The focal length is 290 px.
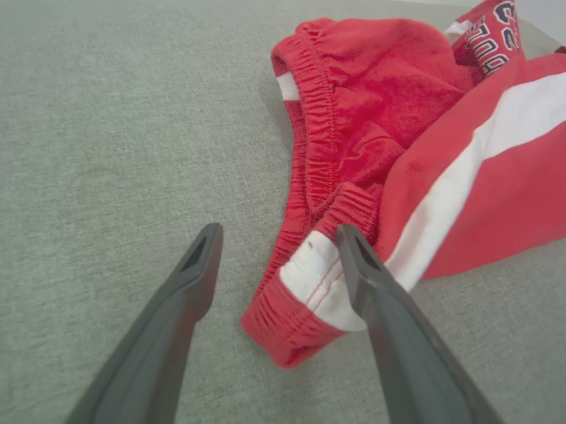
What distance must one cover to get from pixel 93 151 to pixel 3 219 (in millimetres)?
53

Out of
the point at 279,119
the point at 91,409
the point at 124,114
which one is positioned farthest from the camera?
the point at 279,119

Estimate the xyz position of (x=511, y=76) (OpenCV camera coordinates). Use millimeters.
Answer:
(146, -86, 185)

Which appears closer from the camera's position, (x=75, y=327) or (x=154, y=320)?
(x=154, y=320)

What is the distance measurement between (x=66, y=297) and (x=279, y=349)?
0.298 feet

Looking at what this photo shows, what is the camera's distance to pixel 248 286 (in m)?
0.131

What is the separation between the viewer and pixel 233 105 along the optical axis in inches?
7.55

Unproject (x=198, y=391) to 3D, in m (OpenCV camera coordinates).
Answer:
(-0.033, 0.071, 0.107)

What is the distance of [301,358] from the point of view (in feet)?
0.375

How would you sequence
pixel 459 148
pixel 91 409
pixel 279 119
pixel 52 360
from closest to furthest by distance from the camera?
pixel 91 409 < pixel 52 360 < pixel 459 148 < pixel 279 119

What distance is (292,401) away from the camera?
0.374 feet

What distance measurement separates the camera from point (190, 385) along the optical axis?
0.350 ft

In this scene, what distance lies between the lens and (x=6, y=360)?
3.76 inches

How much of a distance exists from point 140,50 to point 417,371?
10.00 inches

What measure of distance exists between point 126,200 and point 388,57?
0.182 meters

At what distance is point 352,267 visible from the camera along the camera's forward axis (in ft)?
0.299

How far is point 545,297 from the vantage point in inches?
6.87

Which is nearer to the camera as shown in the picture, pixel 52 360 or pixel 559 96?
pixel 52 360

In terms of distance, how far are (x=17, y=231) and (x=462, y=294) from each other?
0.745 ft

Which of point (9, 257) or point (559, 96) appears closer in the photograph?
point (9, 257)

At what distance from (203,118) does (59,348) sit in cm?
14.1

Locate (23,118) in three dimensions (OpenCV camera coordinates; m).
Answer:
(-0.147, -0.054, 0.151)

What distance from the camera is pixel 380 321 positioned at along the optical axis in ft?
0.245
